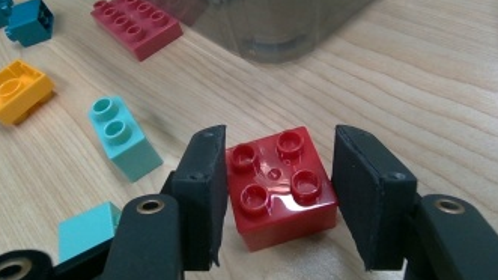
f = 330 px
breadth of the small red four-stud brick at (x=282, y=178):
3 cm
